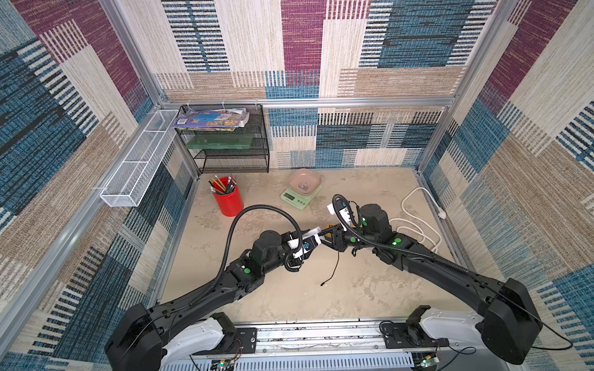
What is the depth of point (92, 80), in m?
0.650
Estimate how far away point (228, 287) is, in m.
0.534
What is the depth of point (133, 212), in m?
0.806
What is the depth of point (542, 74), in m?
0.633
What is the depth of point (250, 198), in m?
1.120
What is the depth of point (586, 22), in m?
0.534
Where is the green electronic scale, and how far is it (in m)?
(300, 202), 1.079 m
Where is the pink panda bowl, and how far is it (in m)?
(304, 181), 1.124 m
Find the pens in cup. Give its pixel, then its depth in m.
(221, 185), 0.997 m
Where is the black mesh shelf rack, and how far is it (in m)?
(229, 138), 1.049 m
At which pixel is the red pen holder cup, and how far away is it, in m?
(225, 191), 1.002 m
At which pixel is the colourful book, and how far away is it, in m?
(217, 120), 0.830 m
